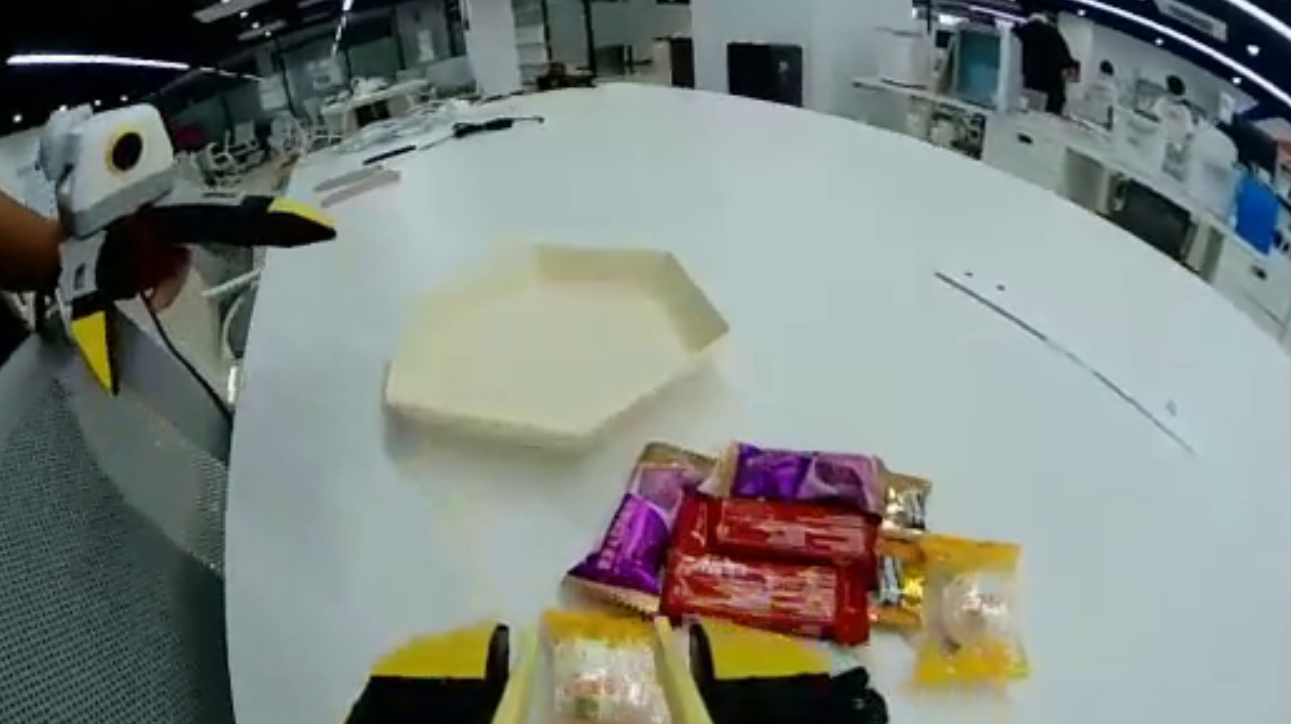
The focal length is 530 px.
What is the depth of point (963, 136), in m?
2.507
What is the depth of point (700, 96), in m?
1.275
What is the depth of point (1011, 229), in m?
0.493
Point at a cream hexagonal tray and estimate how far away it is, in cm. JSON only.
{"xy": [552, 339], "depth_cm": 35.1}
